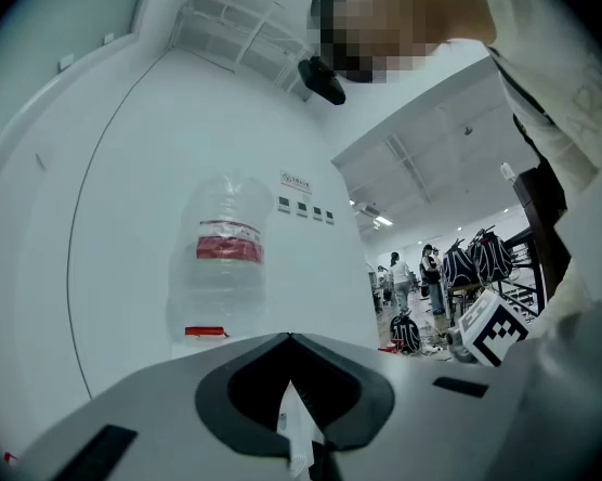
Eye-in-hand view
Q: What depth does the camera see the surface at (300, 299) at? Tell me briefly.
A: The camera depth at the surface at (300, 299) is 793 mm.
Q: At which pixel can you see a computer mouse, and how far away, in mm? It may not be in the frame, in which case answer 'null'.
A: null
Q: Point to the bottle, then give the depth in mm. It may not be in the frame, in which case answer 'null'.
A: (226, 268), 369 mm
